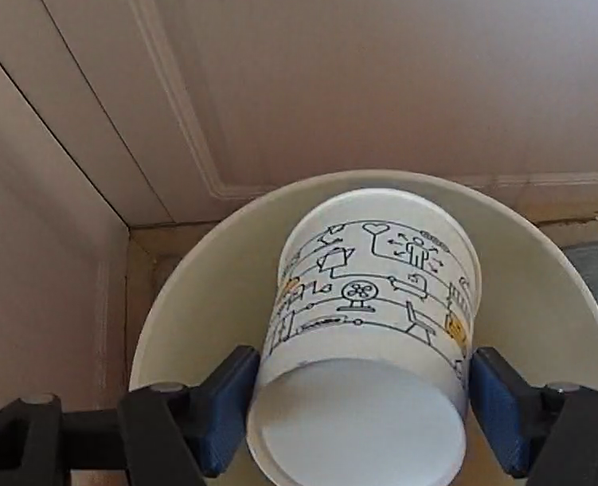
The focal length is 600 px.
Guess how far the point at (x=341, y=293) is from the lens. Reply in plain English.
The camera sees the point at (x=341, y=293) at a depth of 14 cm.
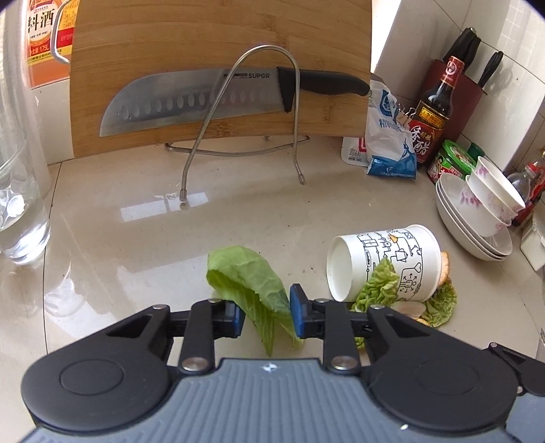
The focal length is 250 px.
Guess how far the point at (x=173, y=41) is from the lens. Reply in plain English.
The camera sees the point at (x=173, y=41) at a depth of 16 cm.
